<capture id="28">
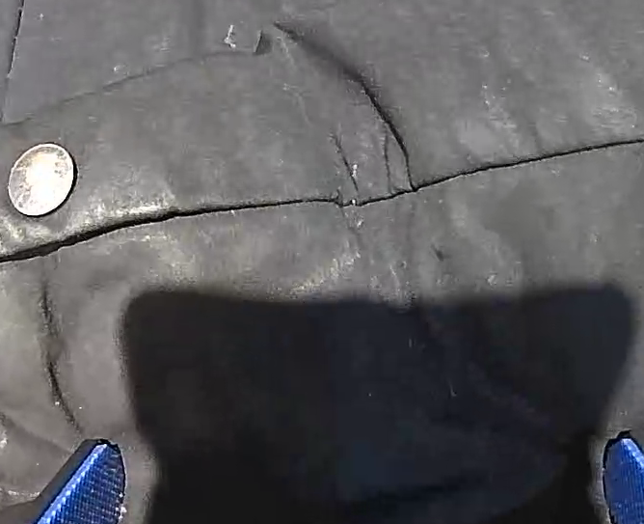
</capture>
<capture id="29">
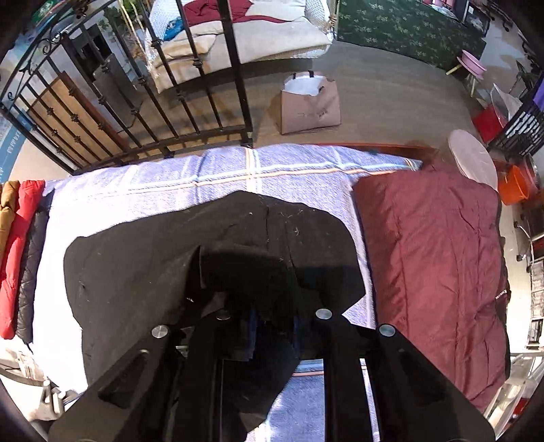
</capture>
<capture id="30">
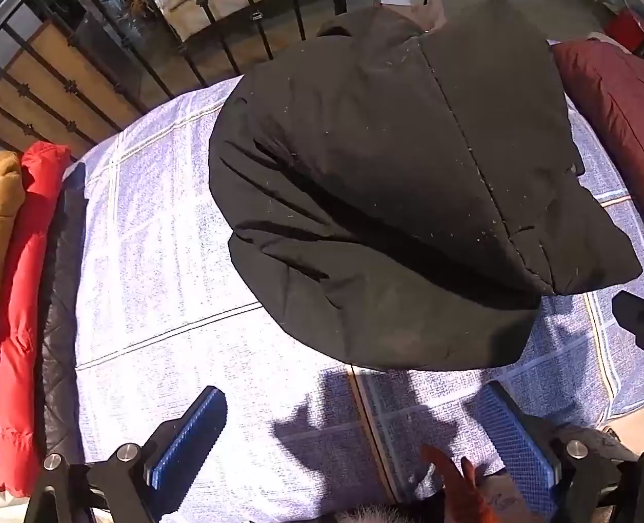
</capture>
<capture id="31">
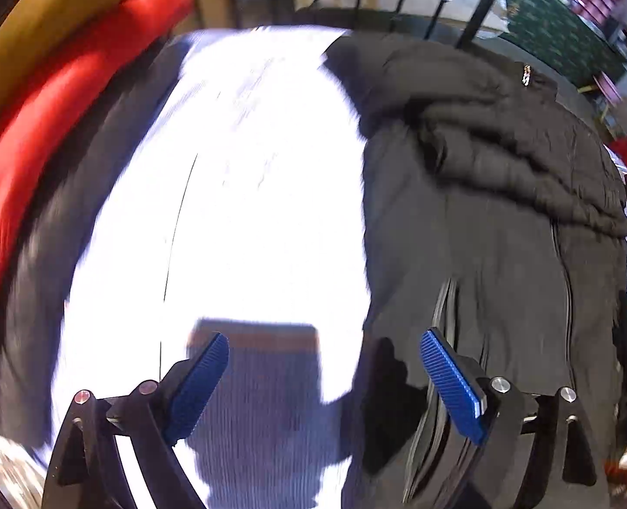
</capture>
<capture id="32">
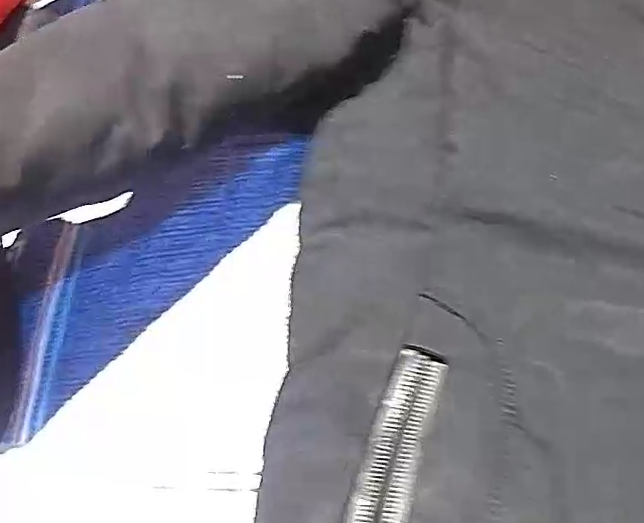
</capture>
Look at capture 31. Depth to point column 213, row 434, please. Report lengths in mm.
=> 158 mm
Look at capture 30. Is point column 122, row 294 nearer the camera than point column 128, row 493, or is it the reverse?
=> Point column 128, row 493
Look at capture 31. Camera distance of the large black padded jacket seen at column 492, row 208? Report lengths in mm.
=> 187 mm
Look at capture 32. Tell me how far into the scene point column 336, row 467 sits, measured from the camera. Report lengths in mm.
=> 183 mm
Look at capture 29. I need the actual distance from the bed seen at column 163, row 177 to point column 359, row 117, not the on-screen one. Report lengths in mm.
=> 1094 mm
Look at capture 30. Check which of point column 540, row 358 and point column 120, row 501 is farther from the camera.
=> Point column 540, row 358
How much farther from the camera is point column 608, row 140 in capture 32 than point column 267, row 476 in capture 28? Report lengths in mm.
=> 110 mm
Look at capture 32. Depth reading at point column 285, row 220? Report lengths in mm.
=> 272 mm
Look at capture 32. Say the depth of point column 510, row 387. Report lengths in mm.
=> 179 mm
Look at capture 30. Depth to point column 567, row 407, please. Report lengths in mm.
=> 233 mm
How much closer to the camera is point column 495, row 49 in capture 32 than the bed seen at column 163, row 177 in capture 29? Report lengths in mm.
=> 95 mm
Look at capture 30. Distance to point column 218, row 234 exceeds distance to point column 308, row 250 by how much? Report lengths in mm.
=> 64 mm
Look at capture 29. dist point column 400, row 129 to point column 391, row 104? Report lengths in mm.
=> 245 mm
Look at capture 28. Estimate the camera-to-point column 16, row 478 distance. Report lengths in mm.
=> 107 mm
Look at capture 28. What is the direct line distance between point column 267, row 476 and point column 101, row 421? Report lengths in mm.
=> 33 mm
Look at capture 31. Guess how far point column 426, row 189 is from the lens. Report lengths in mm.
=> 184 mm
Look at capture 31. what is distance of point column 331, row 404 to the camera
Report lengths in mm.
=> 169 mm
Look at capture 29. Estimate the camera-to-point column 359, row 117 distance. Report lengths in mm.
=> 1006 mm
